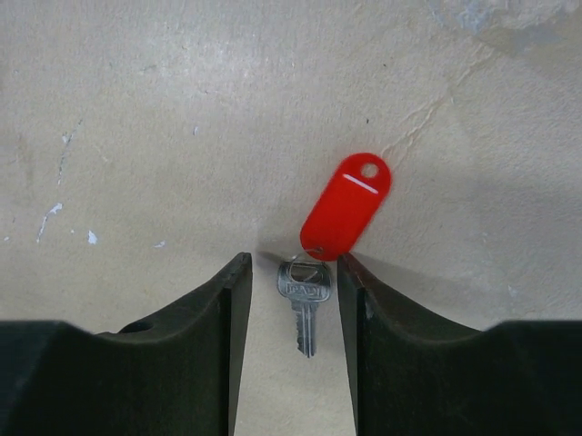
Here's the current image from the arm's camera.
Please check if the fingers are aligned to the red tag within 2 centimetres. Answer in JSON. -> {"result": false}
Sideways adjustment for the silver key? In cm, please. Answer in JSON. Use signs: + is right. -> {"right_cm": 0.4}
